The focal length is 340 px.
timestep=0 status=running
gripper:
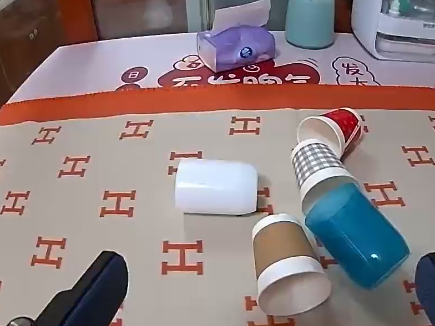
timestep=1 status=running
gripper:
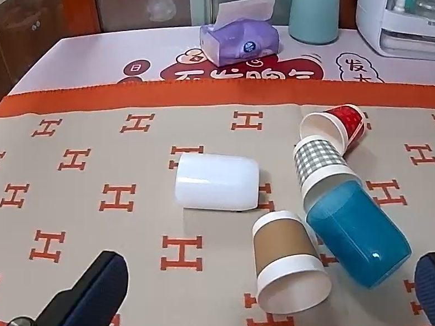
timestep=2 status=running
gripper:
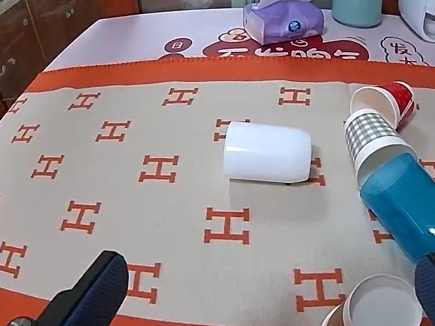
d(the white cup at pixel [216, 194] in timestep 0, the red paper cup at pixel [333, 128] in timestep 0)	0.17 metres
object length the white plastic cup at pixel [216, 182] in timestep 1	0.09 metres
